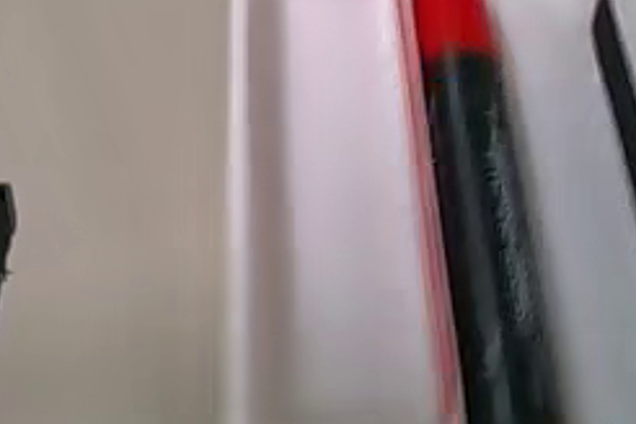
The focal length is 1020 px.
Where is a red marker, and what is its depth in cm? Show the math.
Position in the image: (510, 376)
Opposite edges: (446, 244), (528, 231)
Span in the image = √((528 − 446)² + (244 − 231)²) = 83 px
Actual span ≈ 1.6 cm
Depth = focal length × actual span / span in the image = 1020 × 1.6 / 83 = 19.7 cm
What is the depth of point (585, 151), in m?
0.229
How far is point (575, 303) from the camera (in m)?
0.208
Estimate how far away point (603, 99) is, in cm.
23.7
